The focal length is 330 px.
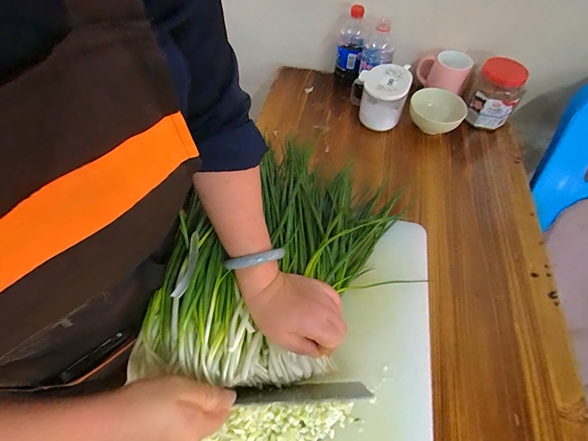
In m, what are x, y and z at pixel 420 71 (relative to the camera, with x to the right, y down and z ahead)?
(0.317, -0.370, 0.804)

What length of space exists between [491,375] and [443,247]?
207 mm

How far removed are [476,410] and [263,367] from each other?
0.287 m

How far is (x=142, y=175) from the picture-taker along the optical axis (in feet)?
0.677

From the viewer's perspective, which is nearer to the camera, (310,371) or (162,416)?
(162,416)

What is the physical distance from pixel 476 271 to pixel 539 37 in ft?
2.088

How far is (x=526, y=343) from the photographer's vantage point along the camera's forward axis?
18.46 inches

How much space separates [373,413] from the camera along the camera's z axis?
1.287ft

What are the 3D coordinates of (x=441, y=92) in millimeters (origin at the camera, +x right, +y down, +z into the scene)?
(335, -289, 727)

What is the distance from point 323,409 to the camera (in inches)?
15.26

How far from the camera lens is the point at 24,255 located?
0.172 m

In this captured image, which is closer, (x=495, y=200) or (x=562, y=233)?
(x=495, y=200)

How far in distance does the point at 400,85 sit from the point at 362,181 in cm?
21.2

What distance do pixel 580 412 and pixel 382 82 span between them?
625 millimetres

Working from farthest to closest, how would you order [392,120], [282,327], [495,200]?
1. [392,120]
2. [495,200]
3. [282,327]

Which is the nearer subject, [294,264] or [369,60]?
[294,264]

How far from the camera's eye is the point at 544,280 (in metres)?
0.520

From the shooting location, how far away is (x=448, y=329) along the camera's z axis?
479 millimetres

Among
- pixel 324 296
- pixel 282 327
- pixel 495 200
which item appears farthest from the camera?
pixel 495 200

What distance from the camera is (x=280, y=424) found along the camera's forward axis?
381 millimetres

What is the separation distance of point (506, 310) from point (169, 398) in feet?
1.600

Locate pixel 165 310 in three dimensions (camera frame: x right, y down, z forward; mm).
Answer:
(-144, 102, 385)

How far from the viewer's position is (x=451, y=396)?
429mm
